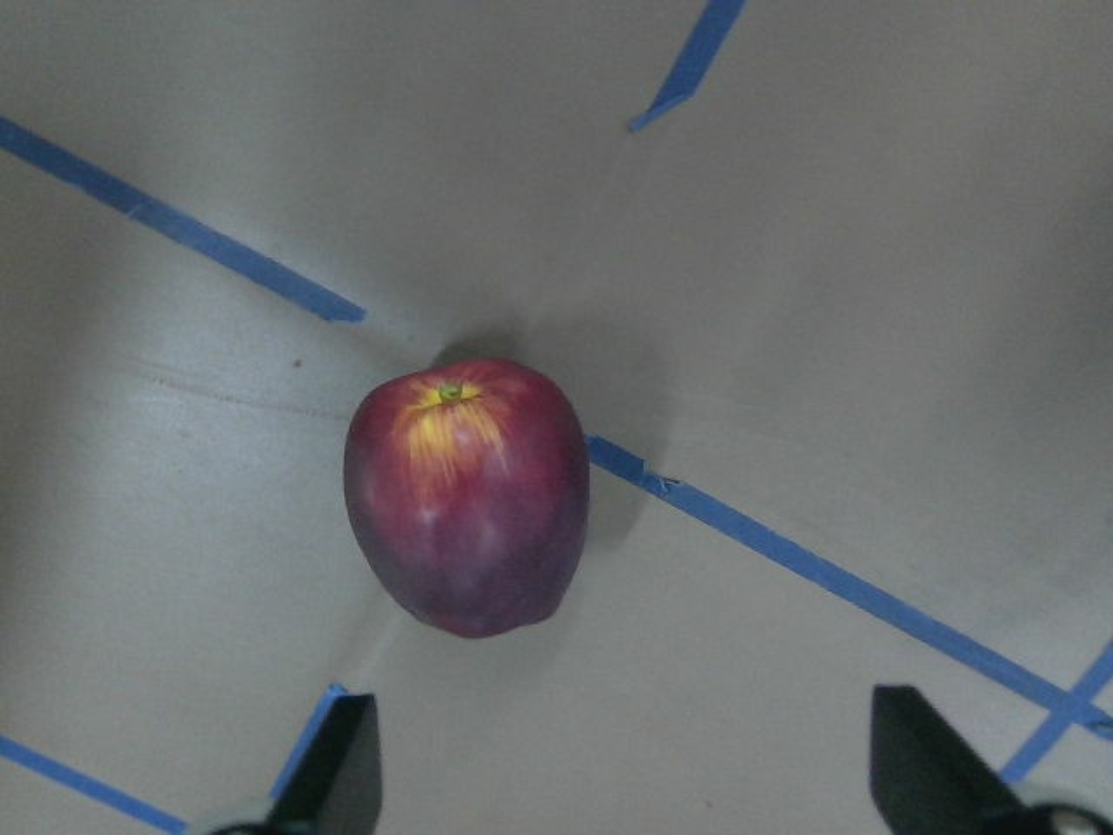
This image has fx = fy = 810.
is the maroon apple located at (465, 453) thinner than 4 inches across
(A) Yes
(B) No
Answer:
A
